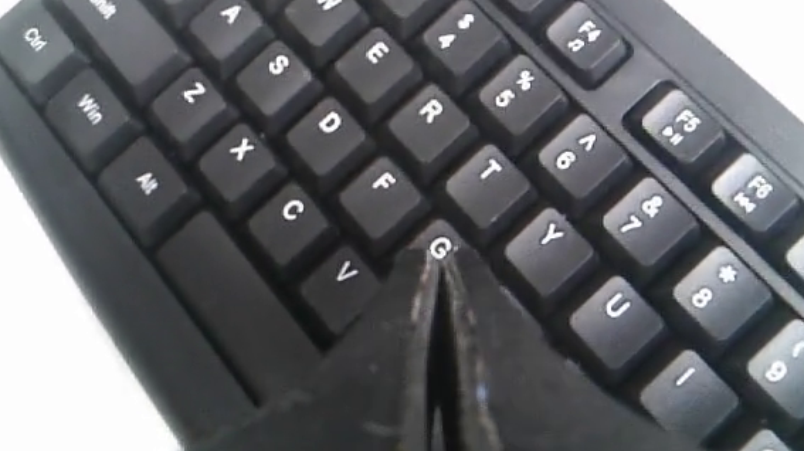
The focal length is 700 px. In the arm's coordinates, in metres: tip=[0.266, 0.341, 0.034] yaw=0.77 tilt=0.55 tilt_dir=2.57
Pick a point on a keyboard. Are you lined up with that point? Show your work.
Keyboard: pixel (341, 50)
Spot straight below the gripper: (453, 325)
Gap right in the image ≈ -0.027 m
Gap up in the image ≈ 0.063 m
Image right, in the arm's axes = (cos(yaw), sin(yaw)) = (cos(0.77), sin(0.77)) = (0.718, 0.696)
Image up, in the arm's axes = (-sin(yaw), cos(yaw)) = (-0.696, 0.718)
Move = gap right · image right + gap up · image up = -0.027 · (0.718, 0.696) + 0.063 · (-0.696, 0.718) = (-0.063, 0.026) m
New position = tip + move = (0.266, 0.341) + (-0.063, 0.026) = (0.203, 0.367) m
Length of the move = √((-0.063)² + 0.026²) = 0.068 m
Lined up (within 0.02 m)? 0.068 ≥ 0.02, so no
